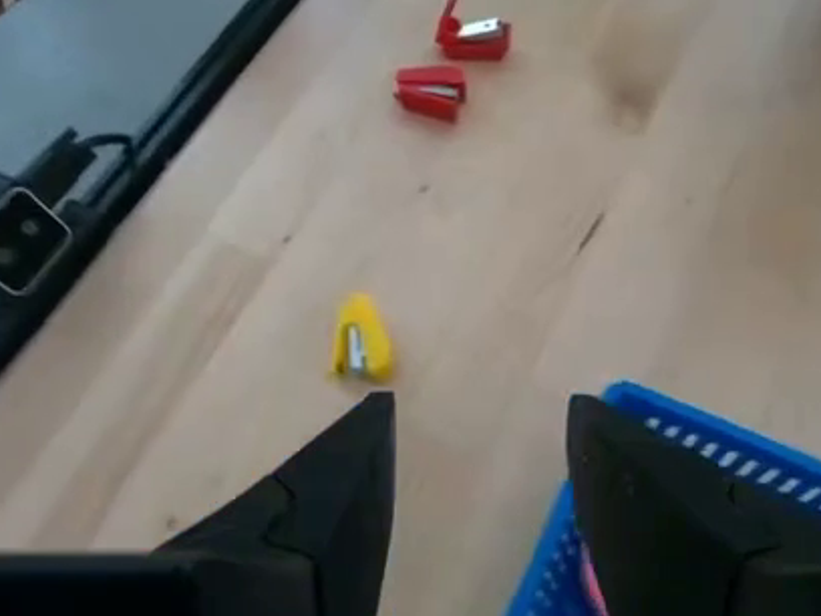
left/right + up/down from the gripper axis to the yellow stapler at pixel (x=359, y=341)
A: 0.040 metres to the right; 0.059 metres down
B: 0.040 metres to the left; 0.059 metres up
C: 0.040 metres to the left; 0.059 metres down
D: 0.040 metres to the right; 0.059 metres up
C
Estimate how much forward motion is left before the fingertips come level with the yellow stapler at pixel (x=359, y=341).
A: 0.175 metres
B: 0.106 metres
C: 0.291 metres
A
